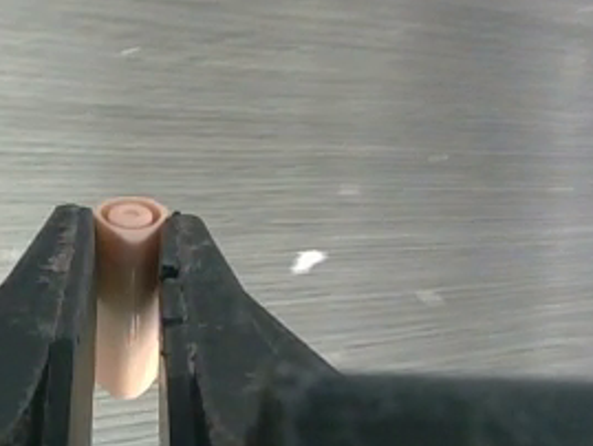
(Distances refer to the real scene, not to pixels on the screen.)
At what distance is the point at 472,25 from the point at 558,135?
7.3 centimetres

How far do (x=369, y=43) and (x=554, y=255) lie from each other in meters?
0.14

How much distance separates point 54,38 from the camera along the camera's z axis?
237 millimetres

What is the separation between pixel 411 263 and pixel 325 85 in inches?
3.13

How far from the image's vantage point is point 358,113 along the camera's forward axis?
31.9 centimetres

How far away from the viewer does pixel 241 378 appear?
8.7 centimetres

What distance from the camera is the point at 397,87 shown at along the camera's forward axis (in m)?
0.33

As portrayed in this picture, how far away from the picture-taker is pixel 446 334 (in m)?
0.37

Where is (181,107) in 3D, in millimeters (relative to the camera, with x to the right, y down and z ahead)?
(-33, -33, 269)

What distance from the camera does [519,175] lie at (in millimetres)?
386

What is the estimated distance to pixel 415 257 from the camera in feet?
1.16

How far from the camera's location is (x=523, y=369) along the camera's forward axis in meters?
0.41

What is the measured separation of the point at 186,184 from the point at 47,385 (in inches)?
7.57

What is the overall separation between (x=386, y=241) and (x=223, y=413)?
267mm

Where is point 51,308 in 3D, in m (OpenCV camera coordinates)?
(-0.027, 0.009, 0.103)

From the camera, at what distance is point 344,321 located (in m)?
0.33

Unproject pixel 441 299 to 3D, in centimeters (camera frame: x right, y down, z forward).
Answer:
(5.1, 2.7, 36.7)
